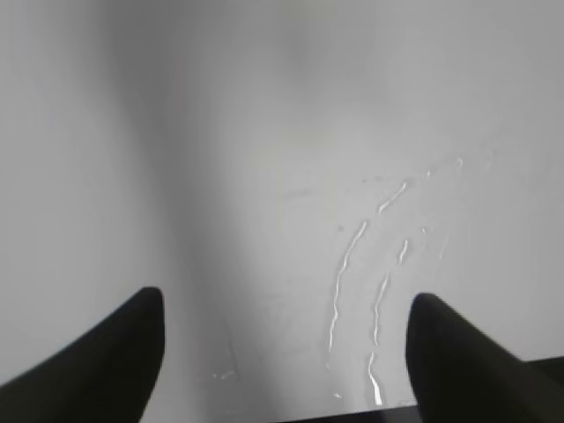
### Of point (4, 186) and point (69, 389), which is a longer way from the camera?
point (4, 186)

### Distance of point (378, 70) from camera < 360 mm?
yes

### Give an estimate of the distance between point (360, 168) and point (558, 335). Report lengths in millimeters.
167

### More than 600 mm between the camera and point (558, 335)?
no

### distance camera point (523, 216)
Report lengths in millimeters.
264

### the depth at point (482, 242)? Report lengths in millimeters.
268

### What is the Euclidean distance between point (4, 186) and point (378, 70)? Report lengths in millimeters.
241

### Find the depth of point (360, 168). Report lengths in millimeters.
263

